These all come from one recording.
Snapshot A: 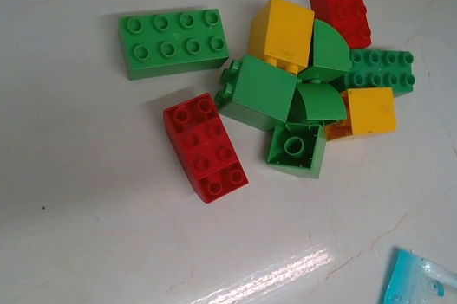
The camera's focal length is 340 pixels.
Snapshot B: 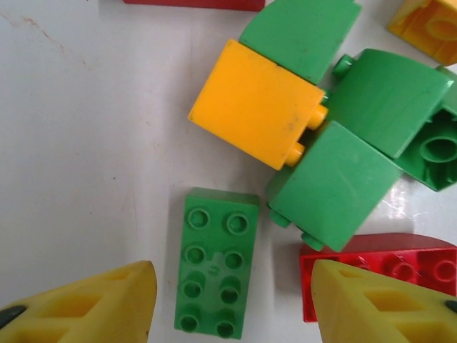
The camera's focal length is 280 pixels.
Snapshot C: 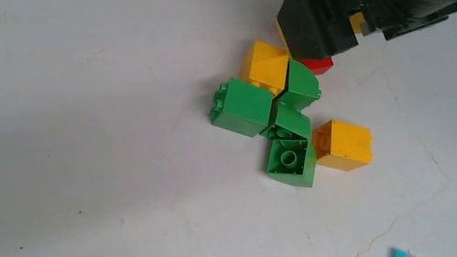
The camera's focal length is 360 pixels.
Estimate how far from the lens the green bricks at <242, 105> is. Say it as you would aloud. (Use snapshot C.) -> Eleven inches.
